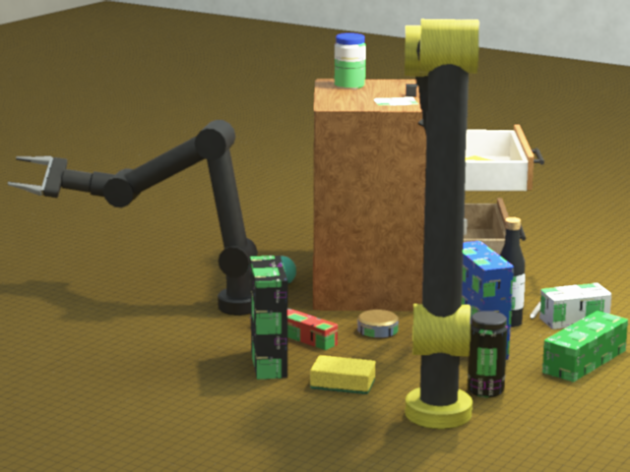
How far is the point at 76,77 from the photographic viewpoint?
551.2 centimetres

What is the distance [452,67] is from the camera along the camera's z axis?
2.706 meters

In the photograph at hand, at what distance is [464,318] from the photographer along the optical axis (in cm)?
276.4

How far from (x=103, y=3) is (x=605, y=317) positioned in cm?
425.5

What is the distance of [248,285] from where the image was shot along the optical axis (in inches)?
131.53

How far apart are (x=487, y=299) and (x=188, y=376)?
0.610m

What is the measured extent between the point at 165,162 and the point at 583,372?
986mm

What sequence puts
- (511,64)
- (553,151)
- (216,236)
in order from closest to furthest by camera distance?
1. (216,236)
2. (553,151)
3. (511,64)

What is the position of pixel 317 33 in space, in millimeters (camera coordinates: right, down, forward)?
(10, -825, 6279)

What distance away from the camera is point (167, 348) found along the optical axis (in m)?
3.157

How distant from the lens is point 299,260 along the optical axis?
3.673 metres

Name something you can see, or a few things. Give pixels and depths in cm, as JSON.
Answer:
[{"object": "jar", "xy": [349, 61], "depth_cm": 337.9}, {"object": "can", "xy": [378, 324], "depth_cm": 319.9}]

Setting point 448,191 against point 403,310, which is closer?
point 448,191

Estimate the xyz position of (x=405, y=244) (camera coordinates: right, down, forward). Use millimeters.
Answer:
(194, 18, 3312)

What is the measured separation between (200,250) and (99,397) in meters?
0.864

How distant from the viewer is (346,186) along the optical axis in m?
3.271

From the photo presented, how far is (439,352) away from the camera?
278.2 centimetres
